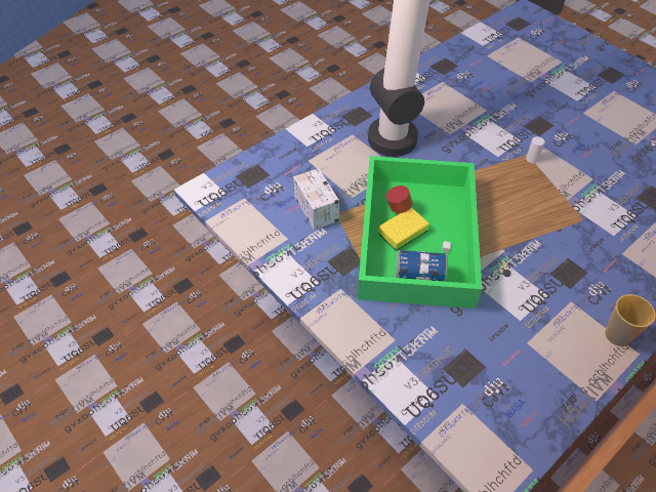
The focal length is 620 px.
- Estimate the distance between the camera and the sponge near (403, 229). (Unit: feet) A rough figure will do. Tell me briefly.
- Approximately 5 ft.
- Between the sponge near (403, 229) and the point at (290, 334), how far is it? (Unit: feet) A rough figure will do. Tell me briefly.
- It's about 3 ft.
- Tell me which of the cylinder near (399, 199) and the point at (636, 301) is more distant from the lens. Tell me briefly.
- The cylinder near (399, 199), I'd say.
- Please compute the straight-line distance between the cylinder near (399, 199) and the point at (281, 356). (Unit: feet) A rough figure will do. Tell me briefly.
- Just about 3 ft.
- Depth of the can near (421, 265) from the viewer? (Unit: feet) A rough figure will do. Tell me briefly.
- 4 ft from the camera.
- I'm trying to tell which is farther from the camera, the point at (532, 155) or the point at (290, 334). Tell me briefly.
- The point at (290, 334) is farther.
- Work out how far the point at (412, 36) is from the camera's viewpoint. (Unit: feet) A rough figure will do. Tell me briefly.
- Depth: 5 ft.
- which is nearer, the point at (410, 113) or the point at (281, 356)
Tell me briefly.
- The point at (410, 113) is nearer the lens.
